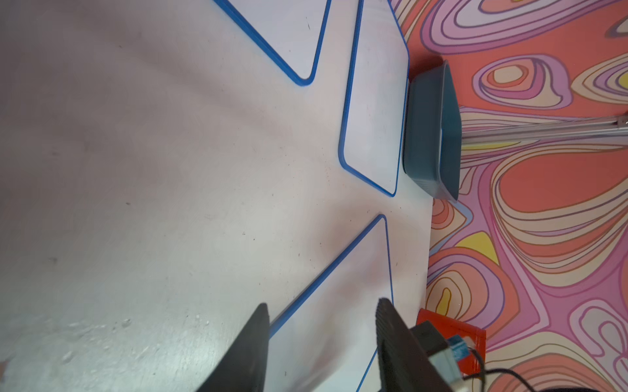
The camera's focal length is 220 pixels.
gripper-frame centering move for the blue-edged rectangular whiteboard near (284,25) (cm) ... left 2.8, then up 12.5
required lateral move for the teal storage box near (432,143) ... right
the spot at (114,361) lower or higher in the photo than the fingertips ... lower
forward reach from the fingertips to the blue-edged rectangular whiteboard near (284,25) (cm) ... 17.7
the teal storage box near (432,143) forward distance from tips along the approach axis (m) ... 0.353
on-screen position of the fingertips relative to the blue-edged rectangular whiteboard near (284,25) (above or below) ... below
